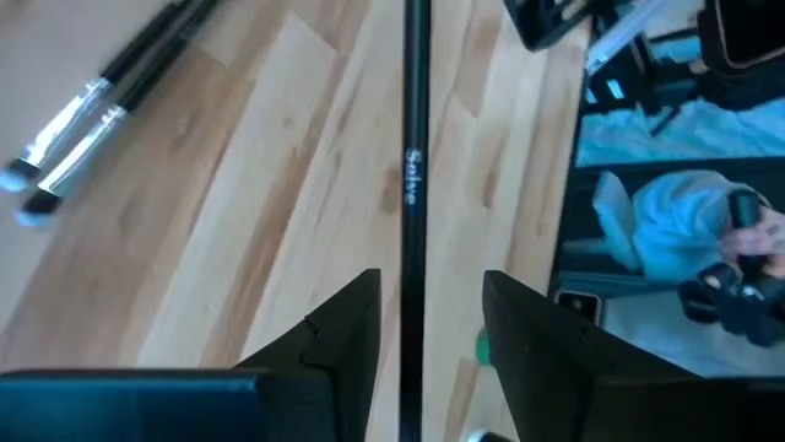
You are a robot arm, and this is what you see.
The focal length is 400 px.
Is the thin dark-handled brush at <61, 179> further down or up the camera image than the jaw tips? Up
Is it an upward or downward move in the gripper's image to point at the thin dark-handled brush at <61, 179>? Up
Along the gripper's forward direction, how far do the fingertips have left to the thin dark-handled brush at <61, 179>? Approx. 4.3cm
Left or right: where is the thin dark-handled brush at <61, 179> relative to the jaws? Left
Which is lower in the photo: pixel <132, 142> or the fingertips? The fingertips
